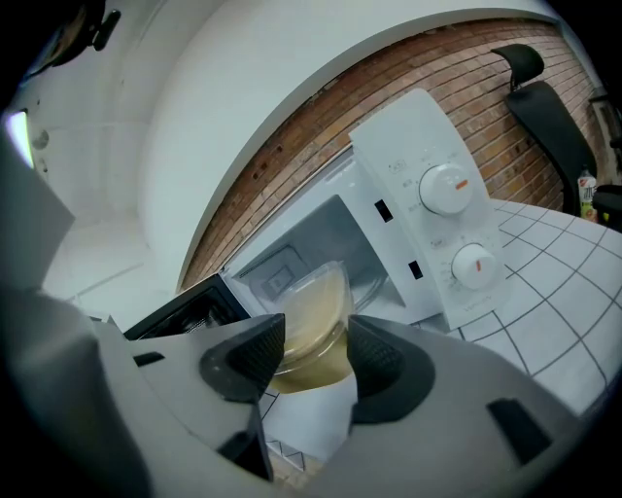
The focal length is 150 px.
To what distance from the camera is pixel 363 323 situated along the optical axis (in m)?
0.09

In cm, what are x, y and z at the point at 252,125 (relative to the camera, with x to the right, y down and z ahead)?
(-25.4, -49.7, 48.0)

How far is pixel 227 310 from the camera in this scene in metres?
0.27

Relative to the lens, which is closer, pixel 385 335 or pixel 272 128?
pixel 385 335

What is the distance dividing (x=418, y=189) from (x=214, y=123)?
3.029ft

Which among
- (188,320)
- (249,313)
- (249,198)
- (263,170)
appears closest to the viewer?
(188,320)

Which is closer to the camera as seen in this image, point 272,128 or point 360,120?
point 360,120

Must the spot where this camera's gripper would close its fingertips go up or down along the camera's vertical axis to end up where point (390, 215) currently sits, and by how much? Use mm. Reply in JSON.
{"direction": "up", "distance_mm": 86}

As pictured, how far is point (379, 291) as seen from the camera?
24.2 cm

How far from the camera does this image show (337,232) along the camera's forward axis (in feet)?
1.47

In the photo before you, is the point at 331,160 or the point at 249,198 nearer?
the point at 331,160

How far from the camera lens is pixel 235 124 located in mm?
498

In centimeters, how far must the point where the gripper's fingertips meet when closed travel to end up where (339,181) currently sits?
13.6

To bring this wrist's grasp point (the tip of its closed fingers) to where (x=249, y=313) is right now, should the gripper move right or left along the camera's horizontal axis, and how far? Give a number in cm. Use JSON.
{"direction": "left", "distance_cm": 13.7}

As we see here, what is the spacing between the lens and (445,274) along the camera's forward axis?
11.2cm

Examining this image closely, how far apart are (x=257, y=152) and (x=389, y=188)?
0.77 meters

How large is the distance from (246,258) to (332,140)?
0.57 metres

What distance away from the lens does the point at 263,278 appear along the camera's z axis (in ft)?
1.27

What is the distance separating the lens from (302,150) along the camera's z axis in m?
0.58

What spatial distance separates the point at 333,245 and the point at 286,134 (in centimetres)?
56.1

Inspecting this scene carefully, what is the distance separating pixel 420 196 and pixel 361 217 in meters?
0.07

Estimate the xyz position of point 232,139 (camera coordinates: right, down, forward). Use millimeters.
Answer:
(-366, -483, 528)

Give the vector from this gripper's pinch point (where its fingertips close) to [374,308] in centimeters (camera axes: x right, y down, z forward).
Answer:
(10.5, 4.7, 10.9)

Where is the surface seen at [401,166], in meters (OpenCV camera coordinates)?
(0.070, -0.064, 0.099)

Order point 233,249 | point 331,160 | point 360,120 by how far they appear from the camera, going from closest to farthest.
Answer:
1. point 331,160
2. point 360,120
3. point 233,249

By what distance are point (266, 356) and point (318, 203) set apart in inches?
6.13

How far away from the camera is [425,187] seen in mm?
95
